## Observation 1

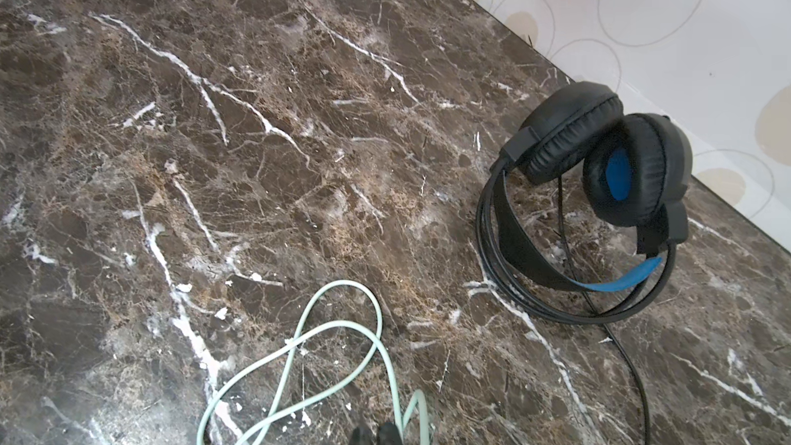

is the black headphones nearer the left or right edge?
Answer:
Right
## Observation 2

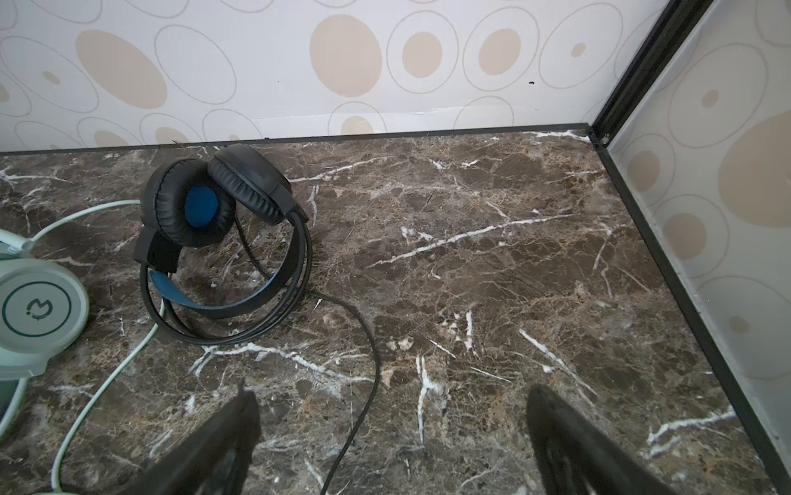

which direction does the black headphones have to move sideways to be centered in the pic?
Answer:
Right
